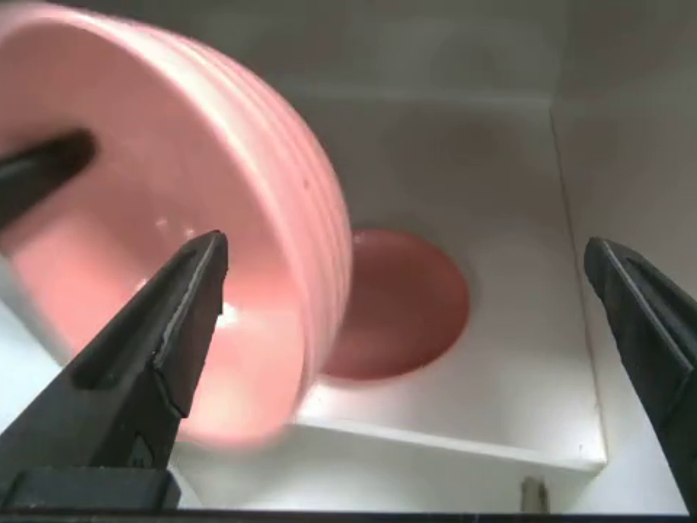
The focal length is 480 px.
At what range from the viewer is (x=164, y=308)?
0.326 ft

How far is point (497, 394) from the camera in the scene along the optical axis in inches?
13.97

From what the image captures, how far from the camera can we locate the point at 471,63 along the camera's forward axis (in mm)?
595

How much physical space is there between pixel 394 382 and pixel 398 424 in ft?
0.111

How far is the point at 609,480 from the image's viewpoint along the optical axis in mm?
304

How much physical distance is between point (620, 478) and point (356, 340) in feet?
0.663

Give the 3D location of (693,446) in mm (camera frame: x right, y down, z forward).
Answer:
(62, 33, 81)

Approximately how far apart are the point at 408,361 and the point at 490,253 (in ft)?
0.536

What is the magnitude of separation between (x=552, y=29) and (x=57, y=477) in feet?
2.054

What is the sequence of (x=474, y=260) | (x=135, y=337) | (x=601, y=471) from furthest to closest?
(x=474, y=260) > (x=601, y=471) > (x=135, y=337)

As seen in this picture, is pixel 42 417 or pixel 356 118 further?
pixel 356 118

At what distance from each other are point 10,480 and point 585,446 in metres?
0.344

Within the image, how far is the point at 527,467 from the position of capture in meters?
0.318

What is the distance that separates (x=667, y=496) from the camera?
9.23 inches

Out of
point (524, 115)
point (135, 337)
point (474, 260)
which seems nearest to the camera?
point (135, 337)

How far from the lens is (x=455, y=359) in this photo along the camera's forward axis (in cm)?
37.9

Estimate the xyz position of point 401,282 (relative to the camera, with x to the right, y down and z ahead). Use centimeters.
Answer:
(4.7, 1.9, 41.3)

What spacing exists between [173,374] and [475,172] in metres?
0.521

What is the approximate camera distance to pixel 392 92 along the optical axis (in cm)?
64.6

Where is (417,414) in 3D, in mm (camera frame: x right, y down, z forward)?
(51, 112, 346)

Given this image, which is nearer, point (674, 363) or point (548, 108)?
point (674, 363)

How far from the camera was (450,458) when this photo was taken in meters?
0.326
